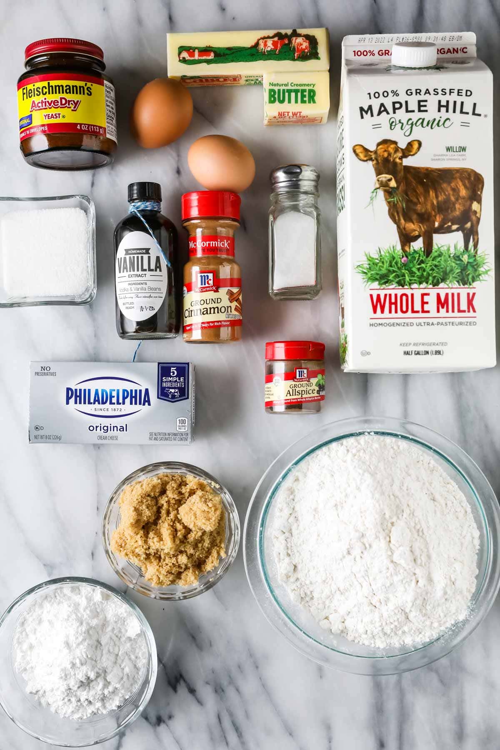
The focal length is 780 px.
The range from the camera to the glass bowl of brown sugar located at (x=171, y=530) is 54.9 centimeters.
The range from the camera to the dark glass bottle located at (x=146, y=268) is 56.7 centimeters.
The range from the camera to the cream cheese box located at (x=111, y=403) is 59.1 centimeters.
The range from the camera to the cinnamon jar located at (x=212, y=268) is 56.6 centimeters.
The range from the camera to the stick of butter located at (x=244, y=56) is 58.0 centimeters.
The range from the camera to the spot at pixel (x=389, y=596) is 54.1 centimeters.
